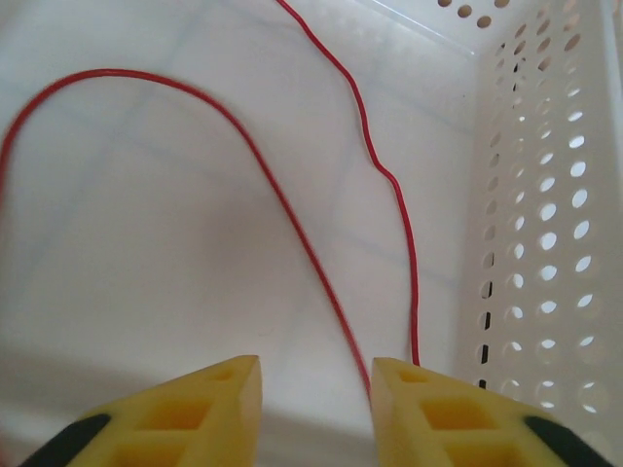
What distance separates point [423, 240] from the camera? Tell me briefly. About 19.5 centimeters.
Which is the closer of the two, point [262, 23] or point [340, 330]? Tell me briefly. Point [340, 330], I think.
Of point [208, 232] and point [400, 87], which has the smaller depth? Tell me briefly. point [208, 232]
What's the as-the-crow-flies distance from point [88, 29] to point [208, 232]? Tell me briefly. My estimate is 11.2 centimeters.
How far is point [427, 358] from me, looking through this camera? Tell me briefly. It's 17.5 centimeters away.
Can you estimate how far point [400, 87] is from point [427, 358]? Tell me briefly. Close to 15.3 centimeters.
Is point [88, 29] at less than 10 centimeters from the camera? no
